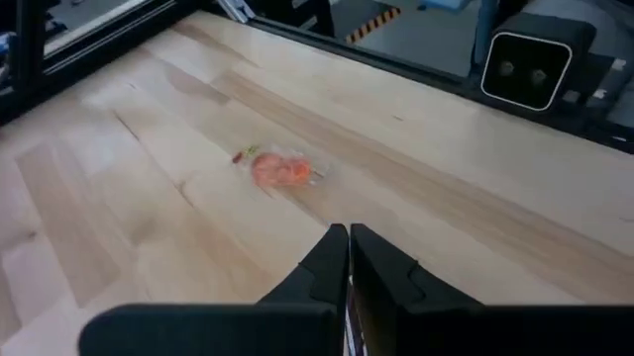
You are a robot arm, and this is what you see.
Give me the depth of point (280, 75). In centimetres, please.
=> Roughly 30.0 centimetres.
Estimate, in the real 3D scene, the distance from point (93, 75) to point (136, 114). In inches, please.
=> Straight line: 5.4 inches.
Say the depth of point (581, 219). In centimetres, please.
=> Point (581, 219) sits about 16.1 centimetres away.
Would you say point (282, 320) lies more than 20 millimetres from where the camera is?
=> yes
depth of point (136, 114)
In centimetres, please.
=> About 31.3 centimetres from the camera.
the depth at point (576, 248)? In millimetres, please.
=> Looks like 153 millimetres.
